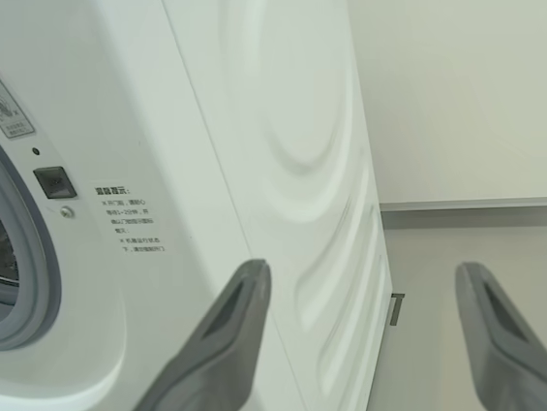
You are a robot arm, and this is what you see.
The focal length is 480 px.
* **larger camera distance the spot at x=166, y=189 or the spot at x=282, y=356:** The spot at x=282, y=356
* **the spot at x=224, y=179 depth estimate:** 323 millimeters
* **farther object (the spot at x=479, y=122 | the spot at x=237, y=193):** The spot at x=479, y=122
